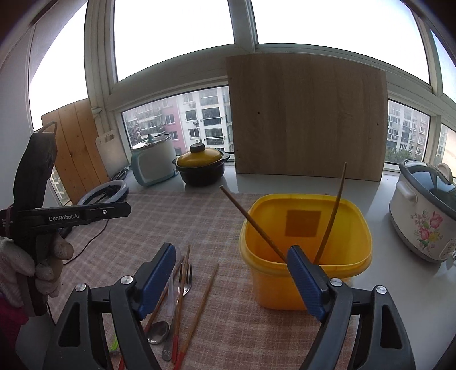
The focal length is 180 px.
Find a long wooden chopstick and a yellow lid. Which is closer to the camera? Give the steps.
Long wooden chopstick: at (195, 320), depth ≈ 20.8 cm
Yellow lid: at (198, 157), depth ≈ 52.3 cm
Depths: 20.8 < 52.3
Closer to the camera: long wooden chopstick
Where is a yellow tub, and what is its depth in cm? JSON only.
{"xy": [292, 219], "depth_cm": 23.0}
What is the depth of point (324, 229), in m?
0.222
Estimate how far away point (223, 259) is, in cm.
30.8
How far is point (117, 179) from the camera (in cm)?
69.5
